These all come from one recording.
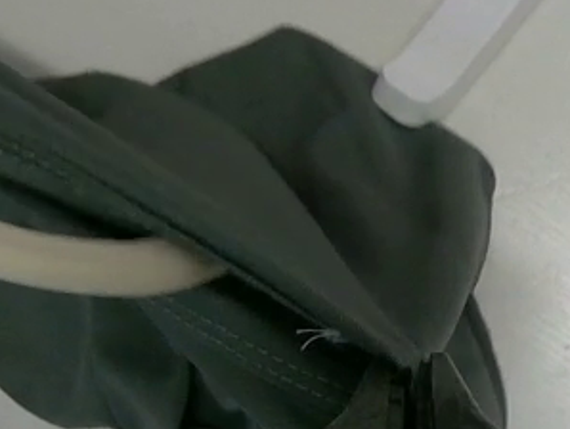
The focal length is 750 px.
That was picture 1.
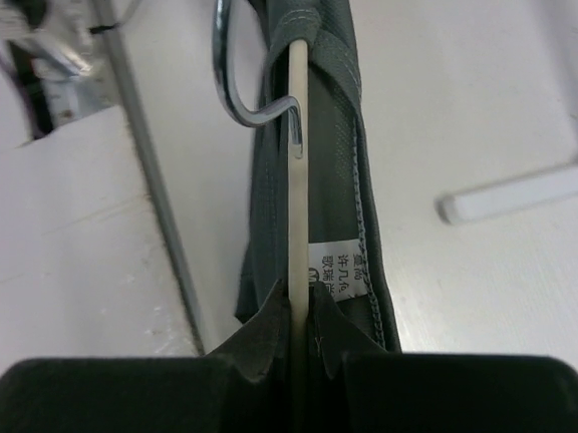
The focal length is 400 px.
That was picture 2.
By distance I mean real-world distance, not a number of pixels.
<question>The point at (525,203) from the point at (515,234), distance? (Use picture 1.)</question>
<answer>1.5 cm</answer>
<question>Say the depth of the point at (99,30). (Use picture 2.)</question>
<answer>52.6 cm</answer>
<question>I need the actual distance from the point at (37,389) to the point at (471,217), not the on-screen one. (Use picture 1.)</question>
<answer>22.7 cm</answer>
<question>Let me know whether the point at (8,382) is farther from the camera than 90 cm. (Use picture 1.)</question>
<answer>no</answer>
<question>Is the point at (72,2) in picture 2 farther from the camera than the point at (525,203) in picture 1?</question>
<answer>yes</answer>
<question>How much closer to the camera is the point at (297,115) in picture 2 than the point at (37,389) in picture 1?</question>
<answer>25.3 cm</answer>
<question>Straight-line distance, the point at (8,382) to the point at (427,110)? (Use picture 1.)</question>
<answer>24.2 cm</answer>
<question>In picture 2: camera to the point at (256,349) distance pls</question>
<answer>8.2 cm</answer>
